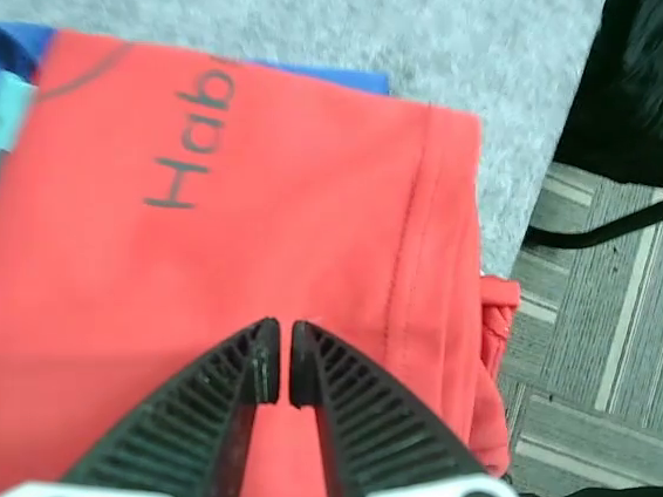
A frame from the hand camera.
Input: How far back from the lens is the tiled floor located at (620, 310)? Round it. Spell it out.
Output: one hundred four centimetres
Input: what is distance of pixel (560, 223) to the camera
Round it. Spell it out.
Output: one hundred three centimetres
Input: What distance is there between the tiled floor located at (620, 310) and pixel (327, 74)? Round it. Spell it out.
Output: one hundred two centimetres
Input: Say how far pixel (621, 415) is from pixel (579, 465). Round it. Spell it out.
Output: thirteen centimetres
